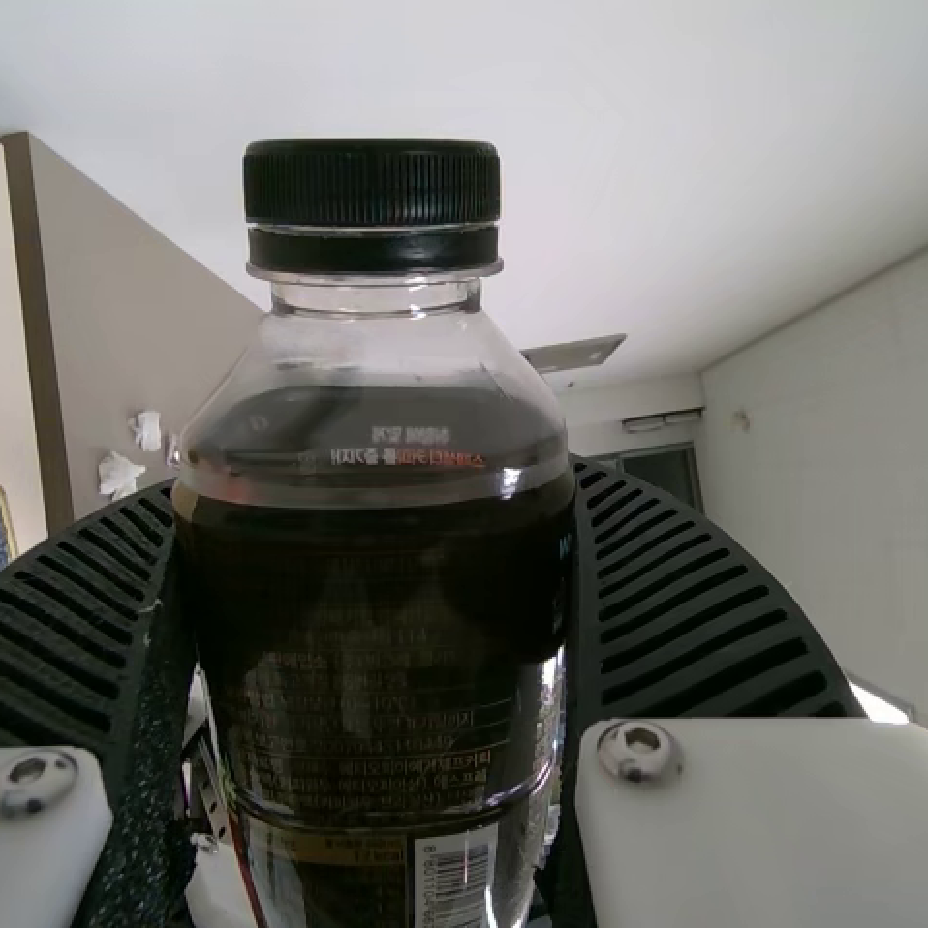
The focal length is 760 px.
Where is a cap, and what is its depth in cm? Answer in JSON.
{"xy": [369, 204], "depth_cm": 9.7}
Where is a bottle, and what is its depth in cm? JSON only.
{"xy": [372, 494], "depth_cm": 9.5}
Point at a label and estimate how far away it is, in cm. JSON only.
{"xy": [446, 857], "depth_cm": 11.0}
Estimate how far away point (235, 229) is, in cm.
104.0
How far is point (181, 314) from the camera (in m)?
1.035
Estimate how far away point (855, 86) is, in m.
0.969
